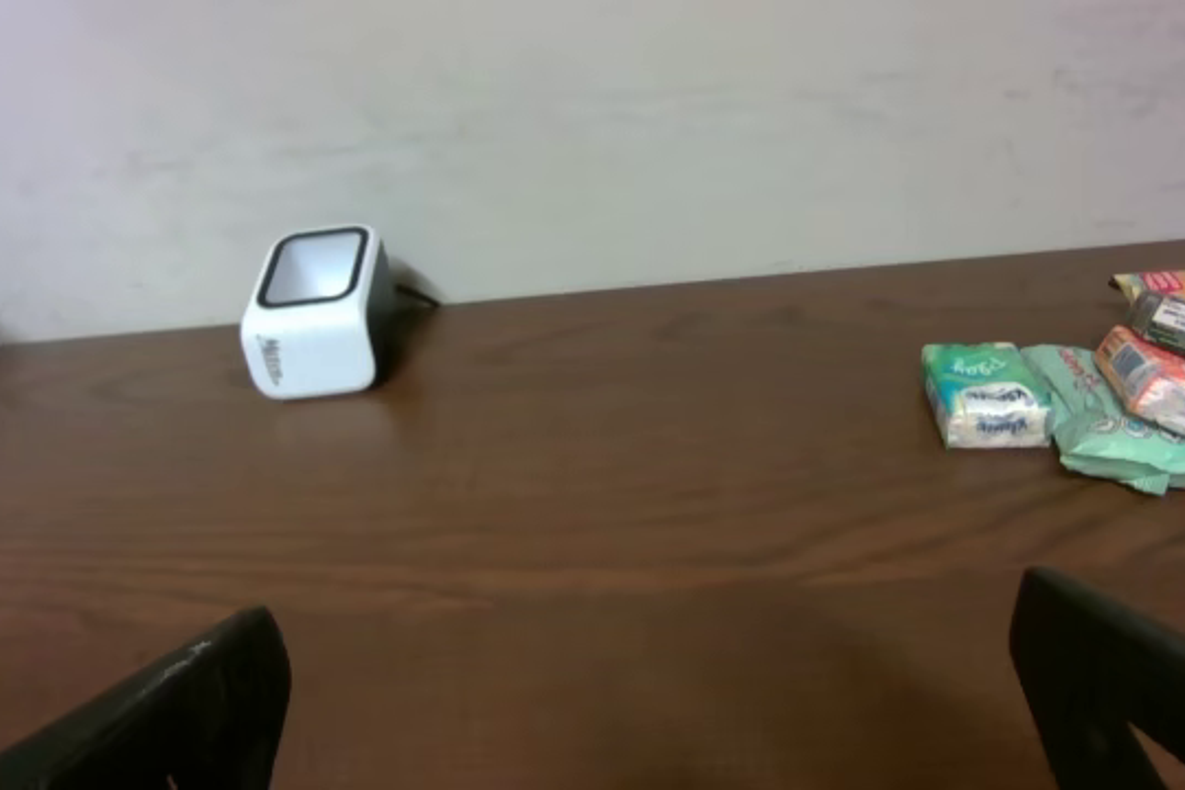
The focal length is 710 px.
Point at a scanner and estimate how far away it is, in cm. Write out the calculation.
Position in the image: (310, 312)
Edge pixels: (261, 393), (383, 240)
Span in the image = √((383 - 261)² + (393 - 240)²) = 196 px
Physical span ≈ 13.4 cm
Depth = focal length · physical span / span in the image = 710 · 13.4 / 196 = 48.5 cm
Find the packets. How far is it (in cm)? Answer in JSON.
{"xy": [1093, 396], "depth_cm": 37.0}
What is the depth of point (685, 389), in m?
0.466
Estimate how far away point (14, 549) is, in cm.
39.1
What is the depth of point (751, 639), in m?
0.295
